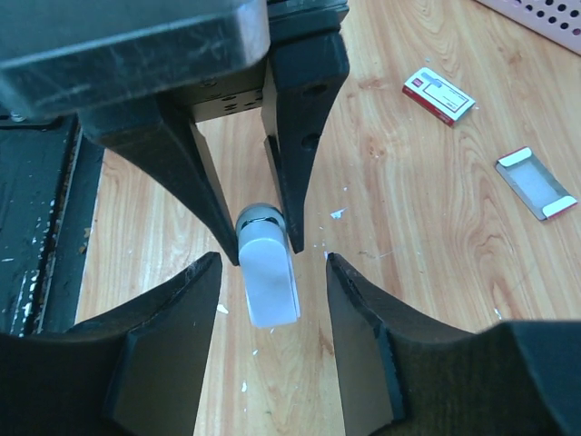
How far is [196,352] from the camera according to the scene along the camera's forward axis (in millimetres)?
112

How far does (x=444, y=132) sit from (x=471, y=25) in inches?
6.97

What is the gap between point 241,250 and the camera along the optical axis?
0.159m

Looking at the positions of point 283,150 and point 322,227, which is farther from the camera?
point 322,227

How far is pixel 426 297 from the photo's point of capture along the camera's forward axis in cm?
30.1

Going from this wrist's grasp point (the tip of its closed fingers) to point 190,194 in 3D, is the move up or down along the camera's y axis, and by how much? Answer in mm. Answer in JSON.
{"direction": "up", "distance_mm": 28}

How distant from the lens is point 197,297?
11.2 centimetres

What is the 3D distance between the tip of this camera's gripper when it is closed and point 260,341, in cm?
15.8

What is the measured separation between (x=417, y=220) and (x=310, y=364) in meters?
0.162

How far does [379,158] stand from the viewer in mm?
357

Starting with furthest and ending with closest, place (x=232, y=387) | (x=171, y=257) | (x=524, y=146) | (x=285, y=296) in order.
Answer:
(x=524, y=146) > (x=171, y=257) > (x=232, y=387) > (x=285, y=296)

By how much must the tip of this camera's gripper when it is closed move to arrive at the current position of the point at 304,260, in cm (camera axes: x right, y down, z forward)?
(2.1, 2.0, 16.3)

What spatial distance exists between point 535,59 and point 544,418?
51.7 centimetres

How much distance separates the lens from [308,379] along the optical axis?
273mm

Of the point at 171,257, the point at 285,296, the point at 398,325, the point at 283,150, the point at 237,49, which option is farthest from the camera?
the point at 171,257

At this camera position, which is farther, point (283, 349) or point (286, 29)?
point (283, 349)

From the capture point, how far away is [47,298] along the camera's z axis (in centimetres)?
30.9

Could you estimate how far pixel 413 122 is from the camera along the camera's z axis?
376 millimetres

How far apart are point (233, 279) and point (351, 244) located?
4.29 inches

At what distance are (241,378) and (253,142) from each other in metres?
0.220

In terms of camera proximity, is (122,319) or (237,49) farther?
(122,319)

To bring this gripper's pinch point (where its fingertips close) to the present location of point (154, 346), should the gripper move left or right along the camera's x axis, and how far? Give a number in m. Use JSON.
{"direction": "left", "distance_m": 0.023}

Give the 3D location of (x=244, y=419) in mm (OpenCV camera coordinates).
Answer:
(-32, 152, 261)

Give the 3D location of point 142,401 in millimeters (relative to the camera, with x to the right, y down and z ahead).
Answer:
(-29, 38, 71)

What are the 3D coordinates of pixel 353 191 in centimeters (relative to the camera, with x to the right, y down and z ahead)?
(6.3, -2.4, 34.1)

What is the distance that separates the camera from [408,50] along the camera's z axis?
16.54 inches
